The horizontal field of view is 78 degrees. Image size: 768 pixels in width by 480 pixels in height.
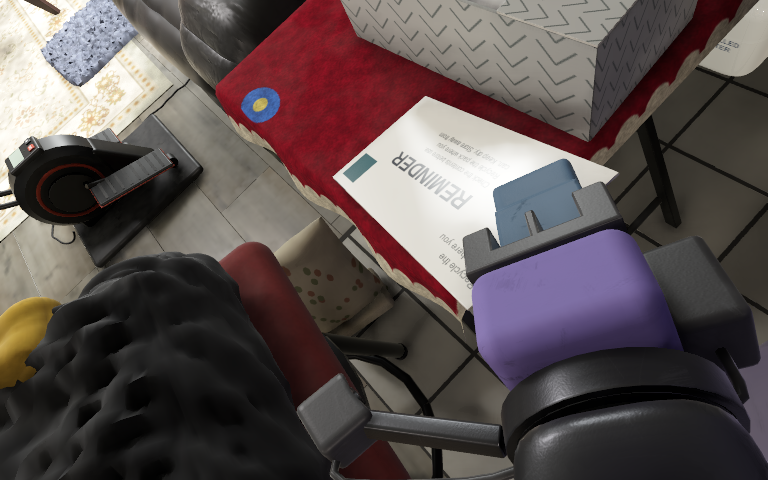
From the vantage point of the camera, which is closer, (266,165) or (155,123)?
(266,165)

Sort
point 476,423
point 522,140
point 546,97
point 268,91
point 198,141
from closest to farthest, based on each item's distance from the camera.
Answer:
1. point 476,423
2. point 522,140
3. point 546,97
4. point 268,91
5. point 198,141

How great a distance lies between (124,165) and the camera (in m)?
1.39

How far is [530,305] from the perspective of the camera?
0.457 ft

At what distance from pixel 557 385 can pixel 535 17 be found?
0.21 metres

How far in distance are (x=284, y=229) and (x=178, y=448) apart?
0.92 m

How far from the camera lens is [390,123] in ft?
1.24

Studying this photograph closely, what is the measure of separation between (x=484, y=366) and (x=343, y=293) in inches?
12.36

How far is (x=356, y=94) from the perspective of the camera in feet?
1.33

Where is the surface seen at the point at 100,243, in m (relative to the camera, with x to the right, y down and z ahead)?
(-0.840, 0.010, 1.398)

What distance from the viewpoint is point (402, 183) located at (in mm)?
320

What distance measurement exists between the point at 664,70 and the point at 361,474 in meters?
0.41

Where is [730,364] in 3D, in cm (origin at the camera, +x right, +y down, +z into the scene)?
(10.5, 3.8, 14.3)

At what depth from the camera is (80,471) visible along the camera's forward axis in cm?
32.3

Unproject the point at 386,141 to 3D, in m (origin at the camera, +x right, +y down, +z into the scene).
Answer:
(0.002, -0.076, 0.366)

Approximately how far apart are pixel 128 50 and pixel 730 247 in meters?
2.04

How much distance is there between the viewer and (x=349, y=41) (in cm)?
43.6

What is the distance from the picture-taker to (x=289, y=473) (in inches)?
13.82

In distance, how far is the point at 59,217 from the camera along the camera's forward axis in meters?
1.35

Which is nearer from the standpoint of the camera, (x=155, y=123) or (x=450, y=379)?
(x=450, y=379)

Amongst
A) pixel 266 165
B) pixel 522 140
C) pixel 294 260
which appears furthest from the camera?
pixel 266 165

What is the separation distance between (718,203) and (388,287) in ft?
2.23

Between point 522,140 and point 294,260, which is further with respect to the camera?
point 294,260
